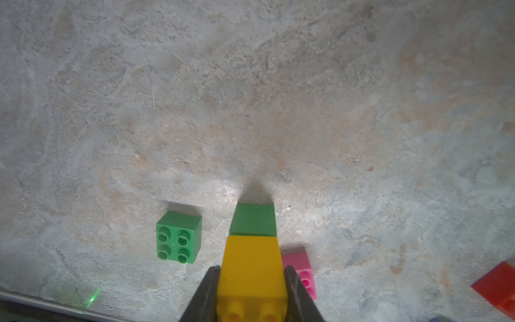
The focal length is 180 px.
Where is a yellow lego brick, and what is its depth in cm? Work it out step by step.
Location: (251, 292)
Opposite edges: (219, 278), (284, 278)
Size in pixels = 284 - 219 = 65 px
Physical size ~ 2.8 cm
Distance from the camera = focal length * physical size / size in pixels = 180 * 2.8 / 65 = 7.8 cm
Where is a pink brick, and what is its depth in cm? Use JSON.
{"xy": [297, 259], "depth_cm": 16.1}
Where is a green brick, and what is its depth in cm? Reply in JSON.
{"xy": [177, 227], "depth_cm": 14.7}
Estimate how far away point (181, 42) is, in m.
0.126
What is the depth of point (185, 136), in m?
0.145
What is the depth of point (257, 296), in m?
0.071
